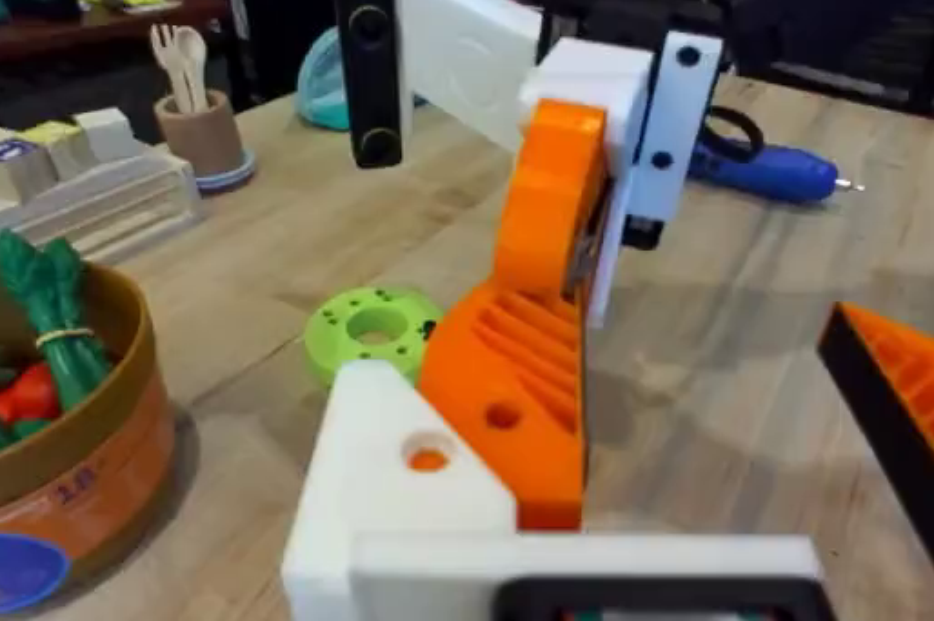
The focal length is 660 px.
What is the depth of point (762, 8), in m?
0.30
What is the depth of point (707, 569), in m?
0.08
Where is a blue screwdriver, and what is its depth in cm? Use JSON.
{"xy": [789, 175], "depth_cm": 58.9}
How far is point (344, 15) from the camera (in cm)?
30.4
